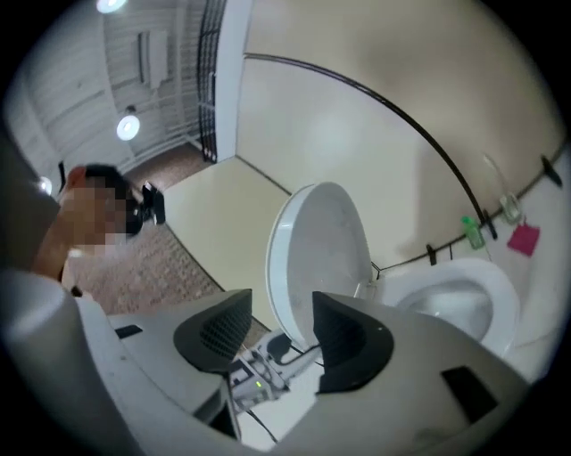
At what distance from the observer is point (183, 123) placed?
2984 mm

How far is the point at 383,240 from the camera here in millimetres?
836

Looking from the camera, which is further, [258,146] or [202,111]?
[202,111]

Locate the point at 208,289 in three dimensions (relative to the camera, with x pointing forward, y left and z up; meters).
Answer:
(1.805, 1.108, -0.974)

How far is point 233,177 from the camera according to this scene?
3.455ft

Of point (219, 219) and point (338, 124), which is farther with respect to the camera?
point (219, 219)

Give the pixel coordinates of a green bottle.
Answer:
(471, 232)

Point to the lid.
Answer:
[321, 258]

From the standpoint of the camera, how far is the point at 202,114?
6.998ft

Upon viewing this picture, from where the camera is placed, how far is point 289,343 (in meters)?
0.240

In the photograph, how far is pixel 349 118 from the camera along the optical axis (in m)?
0.528

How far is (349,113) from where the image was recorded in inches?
20.07

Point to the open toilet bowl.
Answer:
(486, 277)

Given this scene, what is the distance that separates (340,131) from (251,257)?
873 millimetres

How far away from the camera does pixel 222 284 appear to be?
2.194 ft

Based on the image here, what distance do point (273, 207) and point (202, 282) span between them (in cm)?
173.5

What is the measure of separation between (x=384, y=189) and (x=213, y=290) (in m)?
2.332

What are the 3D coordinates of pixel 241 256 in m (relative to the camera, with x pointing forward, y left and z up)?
(0.771, 0.235, -0.187)

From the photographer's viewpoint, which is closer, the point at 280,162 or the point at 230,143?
the point at 280,162

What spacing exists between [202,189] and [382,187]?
1194 mm
